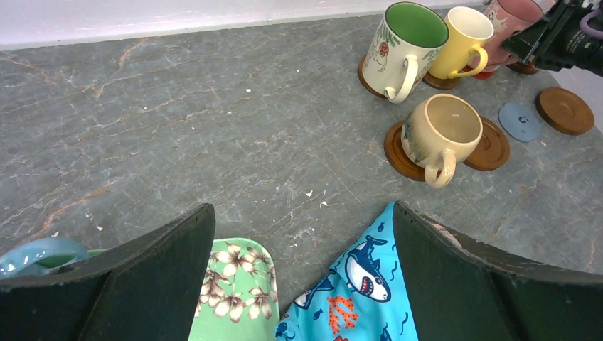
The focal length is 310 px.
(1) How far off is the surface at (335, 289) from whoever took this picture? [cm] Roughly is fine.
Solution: The camera is 36 cm from the surface at (335, 289).
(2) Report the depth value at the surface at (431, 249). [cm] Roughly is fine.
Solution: About 10 cm.
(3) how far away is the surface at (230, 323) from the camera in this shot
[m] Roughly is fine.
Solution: 0.34 m or so.
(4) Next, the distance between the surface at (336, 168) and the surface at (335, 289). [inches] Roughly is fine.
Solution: Around 7 in.
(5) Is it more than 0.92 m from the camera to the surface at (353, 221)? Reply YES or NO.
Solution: NO
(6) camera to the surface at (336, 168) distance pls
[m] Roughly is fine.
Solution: That's 0.46 m.
